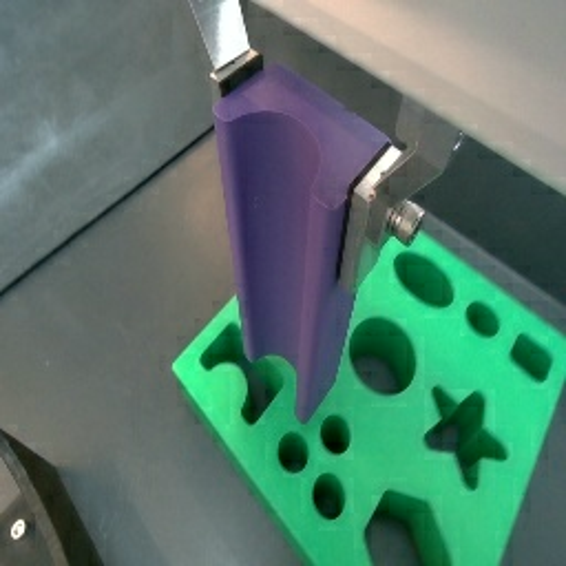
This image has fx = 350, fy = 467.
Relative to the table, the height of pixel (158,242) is 0.0 centimeters.
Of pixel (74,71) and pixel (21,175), pixel (74,71) is higher.
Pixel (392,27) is 25.5 centimeters above the table.
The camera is 29.0 centimeters above the table.
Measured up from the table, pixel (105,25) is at 10.1 centimeters.
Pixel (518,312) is 4.8 centimeters above the table.
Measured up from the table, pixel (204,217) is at 0.0 centimeters.
